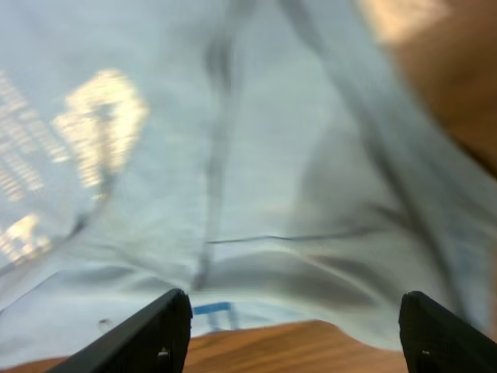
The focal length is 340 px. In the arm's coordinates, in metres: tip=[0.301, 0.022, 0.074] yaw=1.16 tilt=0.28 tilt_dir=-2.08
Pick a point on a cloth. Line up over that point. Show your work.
Cloth: at (210, 154)
Where the gripper would land: (340, 191)
Offset right in the image ≈ -0.072 m
Offset up in the image ≈ 0.013 m
Image right, in the arm's axes = (cos(yaw), sin(yaw)) = (cos(1.16), sin(1.16)) = (0.399, 0.917)
Image up, in the arm's axes = (-sin(yaw), cos(yaw)) = (-0.917, 0.399)
Move = offset right * image right + offset up * image up = -0.072 * (0.399, 0.917) + 0.013 * (-0.917, 0.399) = (-0.041, -0.061) m
New position = tip + move = (0.301, 0.022) + (-0.041, -0.061) = (0.260, -0.039) m
Length of the move = sqrt((-0.041)^2 + (-0.061)^2) = 0.073 m
Lined up to begin with (within 0.02 m)? 0.073 >= 0.02, so no
